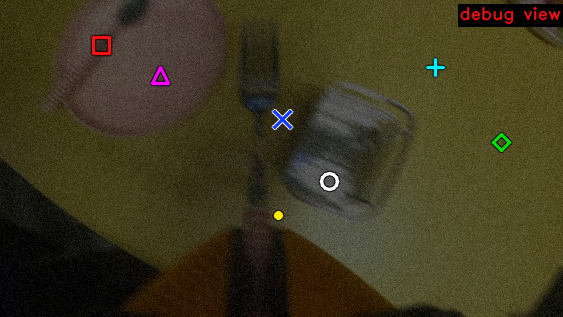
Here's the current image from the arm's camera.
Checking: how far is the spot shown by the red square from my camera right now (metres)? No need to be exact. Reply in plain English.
In this image, the depth of the spot shown by the red square is roughly 0.32 meters.
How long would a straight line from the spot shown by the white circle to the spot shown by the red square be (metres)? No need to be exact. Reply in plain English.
The distance of the spot shown by the white circle from the spot shown by the red square is about 0.31 meters.
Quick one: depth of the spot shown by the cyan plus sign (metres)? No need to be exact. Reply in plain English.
The photo places the spot shown by the cyan plus sign at a depth of 0.34 meters.
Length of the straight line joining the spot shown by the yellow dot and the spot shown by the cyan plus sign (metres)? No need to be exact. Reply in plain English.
Between the spot shown by the yellow dot and the spot shown by the cyan plus sign, the distance is 0.26 meters.
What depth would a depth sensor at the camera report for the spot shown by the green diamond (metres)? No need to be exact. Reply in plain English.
Along the camera's viewing axis, the spot shown by the green diamond is 0.34 meters out.
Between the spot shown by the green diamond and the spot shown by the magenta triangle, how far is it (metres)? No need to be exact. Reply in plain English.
Taking depth into account, the spot shown by the magenta triangle and the spot shown by the green diamond are 0.42 meters apart.
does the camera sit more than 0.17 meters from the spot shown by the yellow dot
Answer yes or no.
yes
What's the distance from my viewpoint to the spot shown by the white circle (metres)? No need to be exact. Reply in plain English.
The photo places the spot shown by the white circle at a depth of 0.33 meters.
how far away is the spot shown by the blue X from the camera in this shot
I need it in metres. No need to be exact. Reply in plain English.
From the viewpoint of this photo, the spot shown by the blue X is 0.34 meters away.
